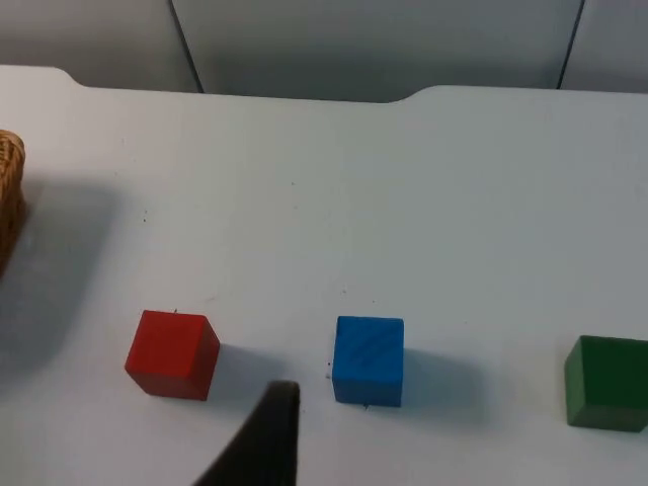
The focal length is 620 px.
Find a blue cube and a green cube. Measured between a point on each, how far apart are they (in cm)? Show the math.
Blue cube: at (368, 359), depth ≈ 43.3 cm
Green cube: at (605, 369), depth ≈ 41.5 cm
Gap in the image plane ≈ 15.7 cm
Depth gap = 43.3 - 41.5 = 1.8 cm
Total distance = √(gap in the image plane² + depth gap²) = √(15.7² + 1.8²) = 15.8 cm
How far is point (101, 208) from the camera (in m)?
0.597
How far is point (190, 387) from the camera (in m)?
0.457
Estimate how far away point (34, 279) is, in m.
0.559
